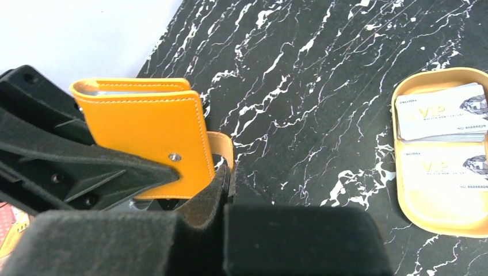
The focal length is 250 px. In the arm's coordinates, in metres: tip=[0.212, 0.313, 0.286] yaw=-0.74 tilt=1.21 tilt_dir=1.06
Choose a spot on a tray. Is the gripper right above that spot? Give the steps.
Tray: at (448, 212)
Where the gripper would land: (331, 192)
Error right in the image ≈ 0.134 m
Error up in the image ≈ -0.029 m
Image right, in the arm's axes = (cos(yaw), sin(yaw)) = (cos(-0.74), sin(-0.74)) = (0.738, -0.674)
Image up, in the arm's axes = (-sin(yaw), cos(yaw)) = (0.674, 0.738)
Move = error right × image right + error up × image up = 0.134 × (0.738, -0.674) + (-0.029) × (0.674, 0.738) = (0.079, -0.112) m
Target = tip + move = (0.212, 0.313) + (0.079, -0.112) = (0.291, 0.201) m
Length of the move = √(0.079² + (-0.112)²) = 0.137 m
Lined up (within 0.02 m)? 0.137 ≥ 0.02, so no
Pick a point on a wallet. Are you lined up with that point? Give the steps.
Wallet: at (143, 112)
Where the gripper would land: (331, 192)
Error right in the image ≈ -0.036 m
Error up in the image ≈ 0.032 m
Image right, in the arm's axes = (cos(yaw), sin(yaw)) = (cos(-0.74), sin(-0.74)) = (0.738, -0.674)
Image up, in the arm's axes = (-sin(yaw), cos(yaw)) = (0.674, 0.738)
Move = error right × image right + error up × image up = -0.036 × (0.738, -0.674) + 0.032 × (0.674, 0.738) = (-0.005, 0.048) m
Target = tip + move = (0.212, 0.313) + (-0.005, 0.048) = (0.207, 0.361) m
Length of the move = √((-0.005)² + 0.048²) = 0.048 m
Lined up (within 0.02 m)? 0.048 ≥ 0.02, so no
